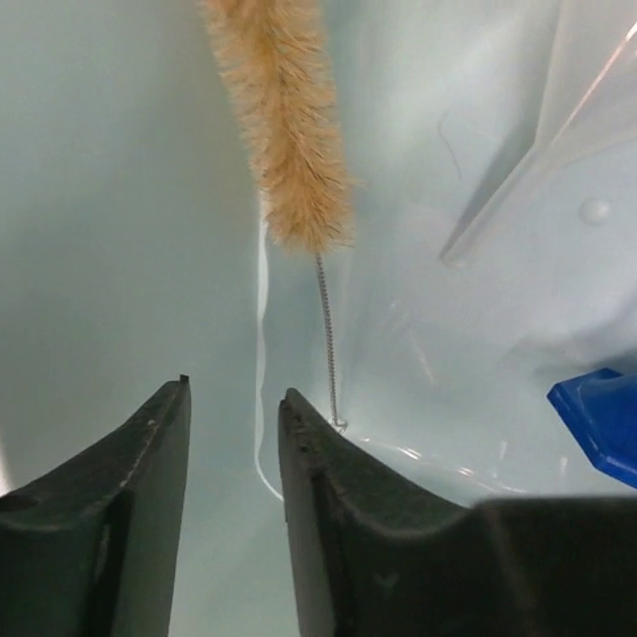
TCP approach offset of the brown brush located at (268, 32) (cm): 5.3
